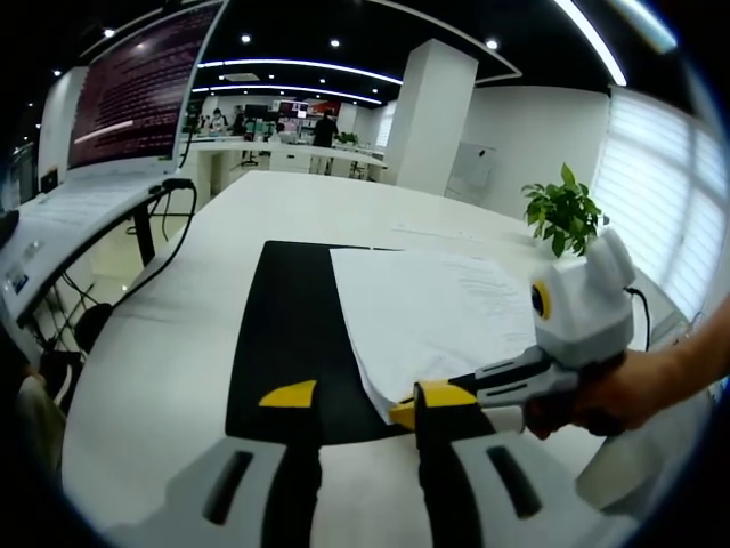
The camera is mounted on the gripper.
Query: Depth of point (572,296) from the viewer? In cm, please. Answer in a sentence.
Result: Measured from the camera, point (572,296) is 9.5cm away.
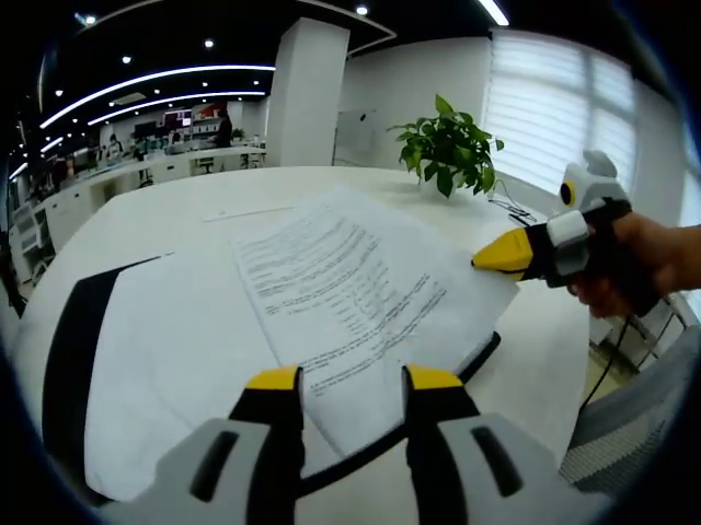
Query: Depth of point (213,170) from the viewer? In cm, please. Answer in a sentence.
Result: Measured from the camera, point (213,170) is 380.4cm away.
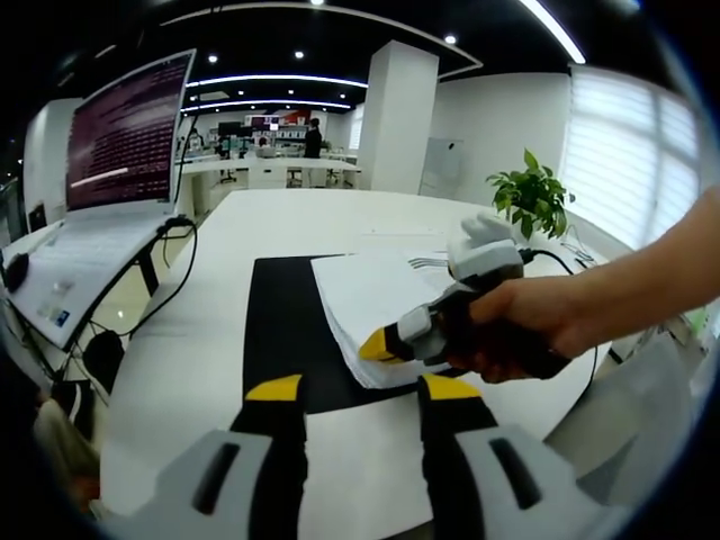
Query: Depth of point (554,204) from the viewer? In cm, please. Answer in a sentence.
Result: Measured from the camera, point (554,204) is 69.2cm away.
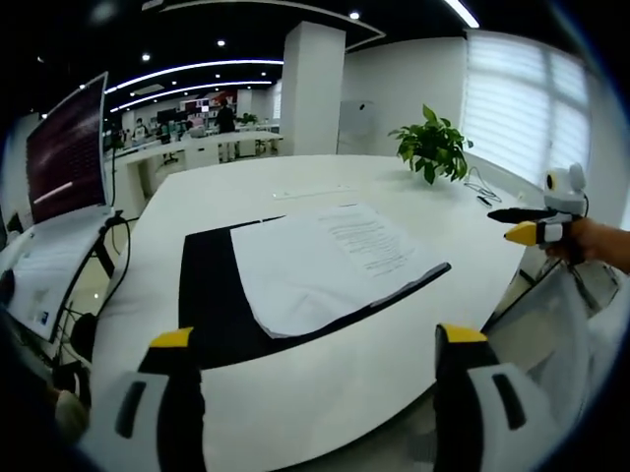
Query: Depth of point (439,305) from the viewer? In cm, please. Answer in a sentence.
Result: Measured from the camera, point (439,305) is 28.2cm away.
